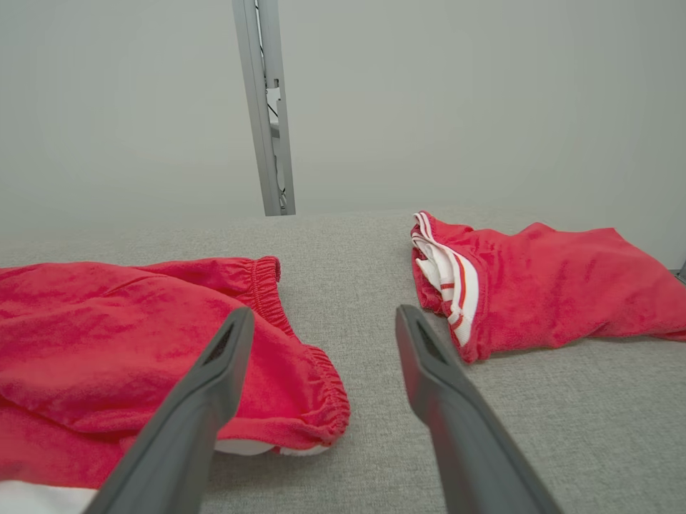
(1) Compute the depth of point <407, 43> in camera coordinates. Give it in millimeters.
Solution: 648 millimeters
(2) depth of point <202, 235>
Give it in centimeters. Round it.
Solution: 40 centimeters
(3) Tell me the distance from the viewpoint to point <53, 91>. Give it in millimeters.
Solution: 625 millimeters
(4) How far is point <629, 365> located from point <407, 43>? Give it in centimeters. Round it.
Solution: 61 centimeters
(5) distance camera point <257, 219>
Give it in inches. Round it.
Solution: 17 inches
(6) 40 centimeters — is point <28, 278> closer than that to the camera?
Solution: yes
